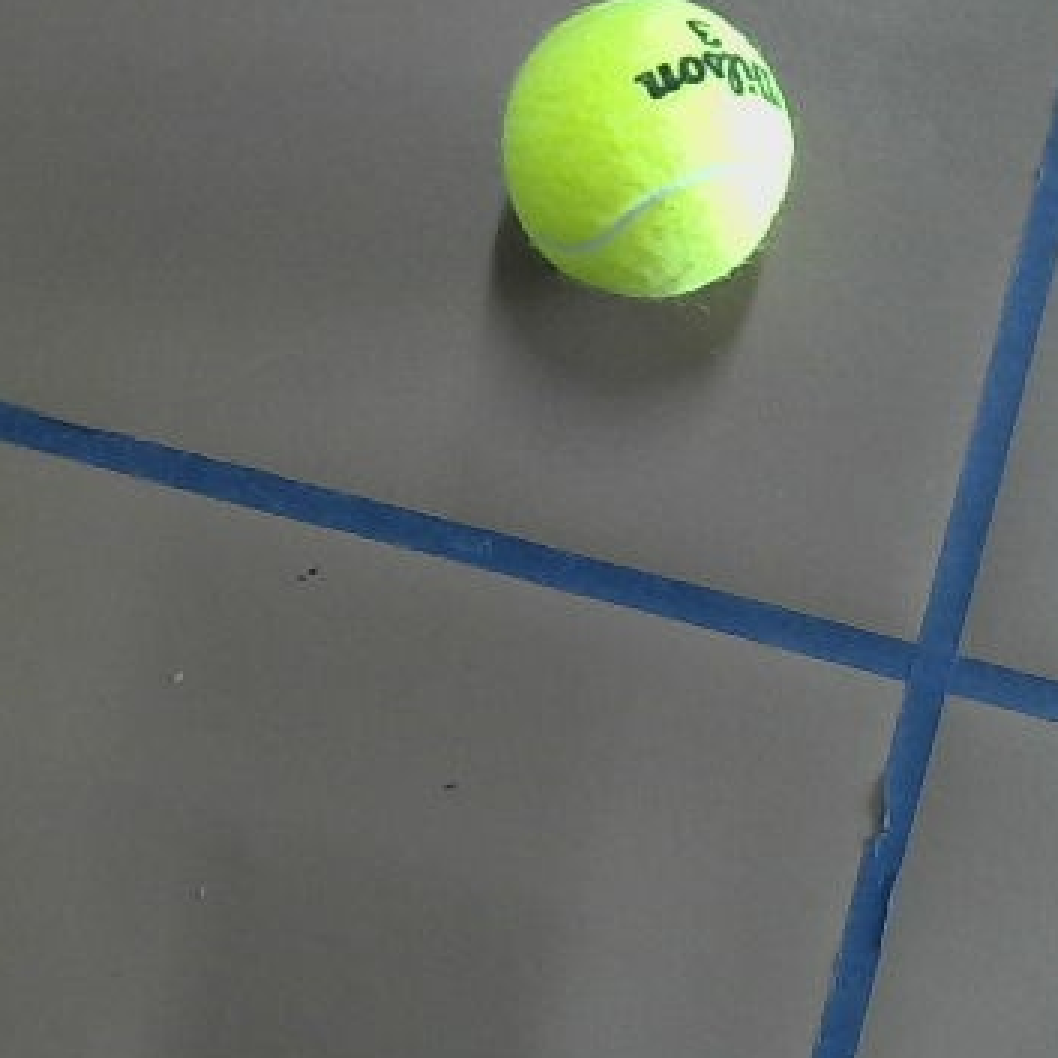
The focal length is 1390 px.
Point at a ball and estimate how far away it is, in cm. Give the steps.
Pixel: (645, 124)
Edge pixels: (502, 146), (792, 146)
Size in the image = 792 - 502 = 290 px
Actual size: about 6.6 cm
Distance = focal length * actual size / size in the image = 1390 * 6.6 / 290 = 31.6 cm
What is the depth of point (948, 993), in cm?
34.3
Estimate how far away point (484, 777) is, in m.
0.350
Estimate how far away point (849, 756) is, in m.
0.349
